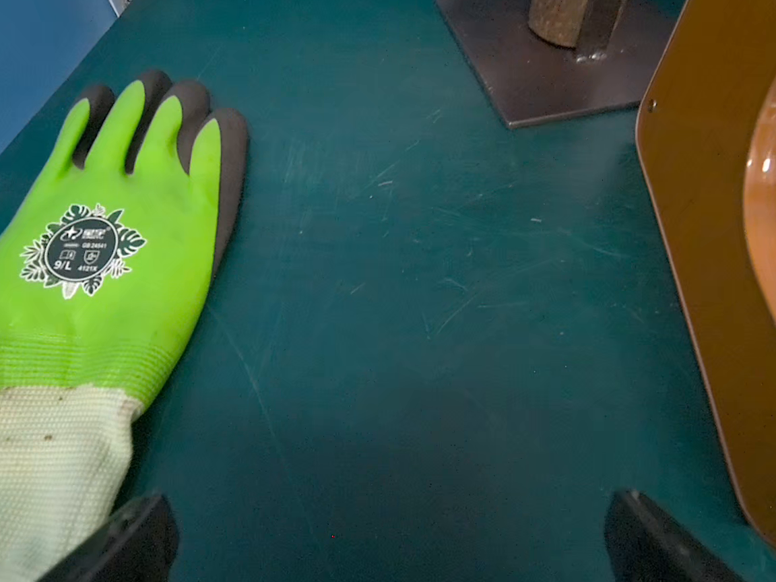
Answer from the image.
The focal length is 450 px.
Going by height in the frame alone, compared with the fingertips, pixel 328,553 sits lower.
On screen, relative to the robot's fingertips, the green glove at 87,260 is higher.
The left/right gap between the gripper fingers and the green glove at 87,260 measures 12.6cm to the left.
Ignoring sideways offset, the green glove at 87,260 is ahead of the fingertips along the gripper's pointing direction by 10.0cm.
